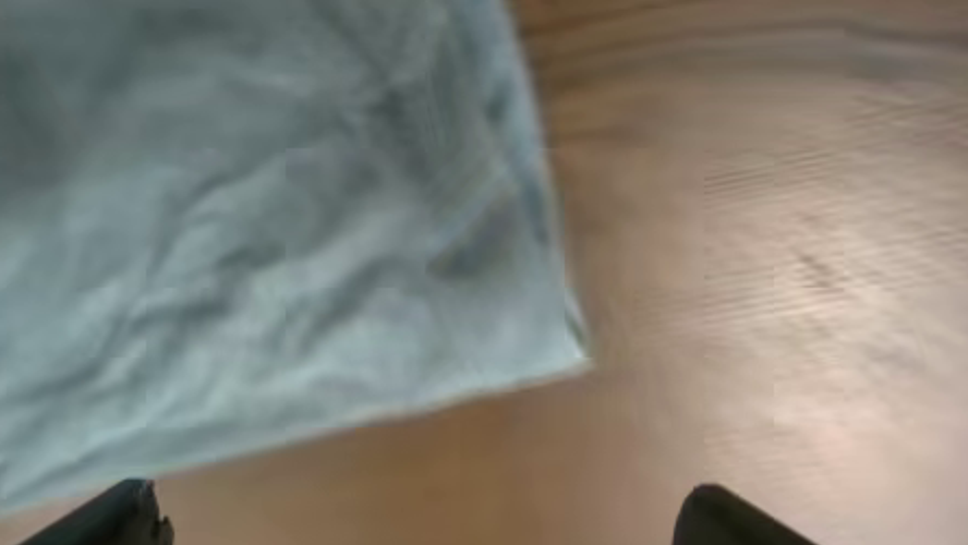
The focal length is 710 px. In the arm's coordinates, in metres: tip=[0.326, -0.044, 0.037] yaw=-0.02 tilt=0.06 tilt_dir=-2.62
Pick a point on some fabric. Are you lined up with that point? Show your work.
Fabric: pixel (142, 214)
Spot straight below the gripper: (432, 334)
Error right in the picture ~ -0.053 m
Error up in the picture ~ 0.023 m
Picture right, in the arm's axes = (cos(yaw), sin(yaw)) = (cos(-0.02), sin(-0.02)) = (1.000, -0.020)
Picture up, in the arm's axes = (-sin(yaw), cos(yaw)) = (0.020, 1.000)
Move = error right * picture right + error up * picture up = -0.053 * (1.000, -0.020) + 0.023 * (0.020, 1.000) = (-0.053, 0.024) m
Goal = tip + move = (0.326, -0.044) + (-0.053, 0.024) = (0.273, -0.020) m
Distance to move = sqrt((-0.053)**2 + 0.024**2) = 0.058 m
Lined up (within 0.02 m)? 0.058 >= 0.02, so no
